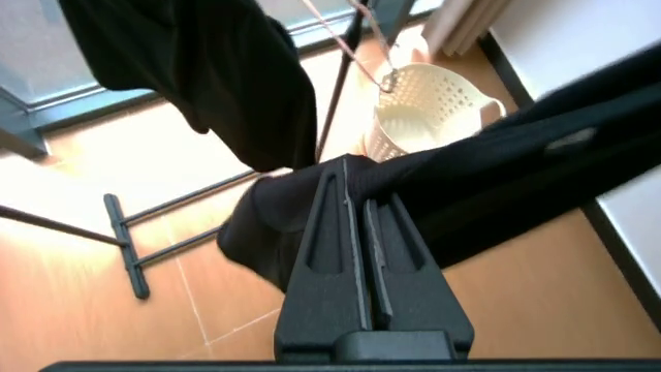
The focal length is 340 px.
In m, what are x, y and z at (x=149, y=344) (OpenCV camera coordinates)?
(-0.624, 0.552, 1.157)

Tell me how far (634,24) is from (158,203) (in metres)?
1.865

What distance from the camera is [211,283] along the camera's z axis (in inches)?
48.90

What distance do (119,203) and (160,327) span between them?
1.619 ft

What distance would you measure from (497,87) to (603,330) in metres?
1.167

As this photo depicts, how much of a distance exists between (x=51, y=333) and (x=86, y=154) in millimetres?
657

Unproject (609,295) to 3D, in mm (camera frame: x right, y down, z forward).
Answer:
(1203, 460, 1402)

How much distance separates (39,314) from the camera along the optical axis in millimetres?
1143

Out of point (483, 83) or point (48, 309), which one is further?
point (483, 83)

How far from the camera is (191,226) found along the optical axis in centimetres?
129.2

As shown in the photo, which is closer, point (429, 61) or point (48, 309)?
point (48, 309)

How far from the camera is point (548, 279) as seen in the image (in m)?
1.387

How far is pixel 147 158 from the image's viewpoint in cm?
134.3

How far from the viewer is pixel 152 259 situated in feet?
4.026

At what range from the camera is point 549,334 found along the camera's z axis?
131.2 centimetres

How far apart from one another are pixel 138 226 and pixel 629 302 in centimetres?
203.6

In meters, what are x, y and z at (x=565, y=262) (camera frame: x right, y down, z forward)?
(1.025, 0.327, 1.421)

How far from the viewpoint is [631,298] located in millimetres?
1410

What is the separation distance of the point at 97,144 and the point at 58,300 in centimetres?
59.7

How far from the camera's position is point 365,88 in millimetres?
1591
